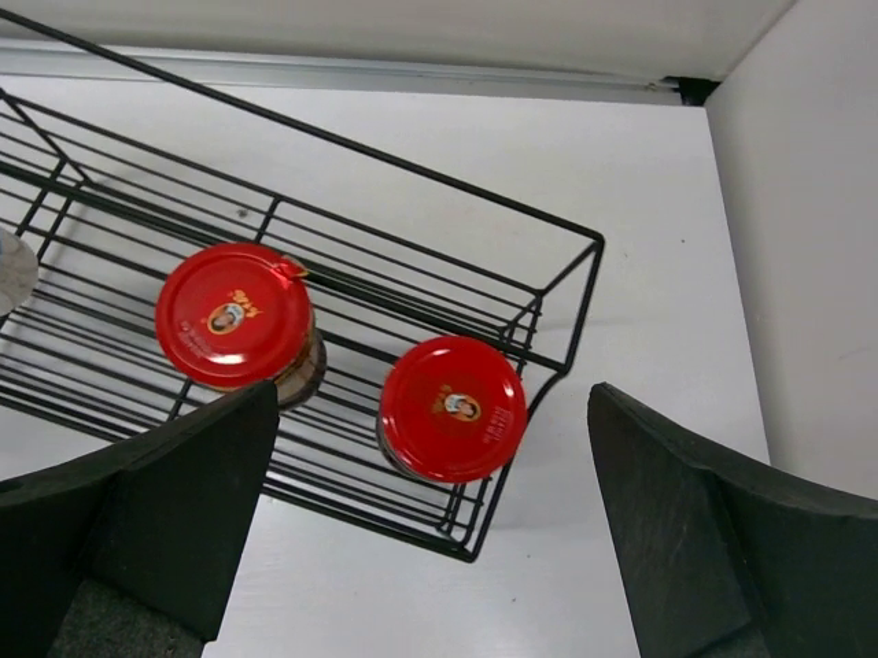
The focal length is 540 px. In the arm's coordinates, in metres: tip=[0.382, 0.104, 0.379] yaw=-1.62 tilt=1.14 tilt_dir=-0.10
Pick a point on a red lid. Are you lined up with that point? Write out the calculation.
Red lid: pixel (453, 398)
Where the gripper would land if lowered vertically: (413, 422)
Error right in the picture ≈ 0.017 m
Error up in the picture ≈ 0.011 m
Picture right, in the arm's axes = (cos(yaw), sin(yaw)) = (cos(-1.62), sin(-1.62)) = (-0.049, -0.999)
Picture up, in the arm's axes = (-sin(yaw), cos(yaw)) = (0.999, -0.049)
Move = error right × picture right + error up × picture up = 0.017 × (-0.049, -0.999) + 0.011 × (0.999, -0.049) = (0.010, -0.018) m
Goal = tip + move = (0.382, 0.104) + (0.010, -0.018) = (0.392, 0.086) m
Distance to move = √(0.010² + (-0.018)²) = 0.021 m
Lined up (within 0.02 m)? 0.021 ≥ 0.02, so no
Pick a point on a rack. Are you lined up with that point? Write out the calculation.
Rack: pixel (111, 209)
Where the gripper would land if lowered vertically: (413, 422)
Error right in the picture ≈ -0.157 m
Error up in the picture ≈ 0.107 m
Picture right, in the arm's axes = (cos(yaw), sin(yaw)) = (cos(-1.62), sin(-1.62)) = (-0.049, -0.999)
Picture up, in the arm's axes = (-sin(yaw), cos(yaw)) = (0.999, -0.049)
Move = error right × picture right + error up × picture up = -0.157 × (-0.049, -0.999) + 0.107 × (0.999, -0.049) = (0.115, 0.152) m
Goal = tip + move = (0.382, 0.104) + (0.115, 0.152) = (0.497, 0.256) m
Distance to move = √(0.115² + 0.152²) = 0.191 m
Lined up (within 0.02 m)? 0.191 ≥ 0.02, so no
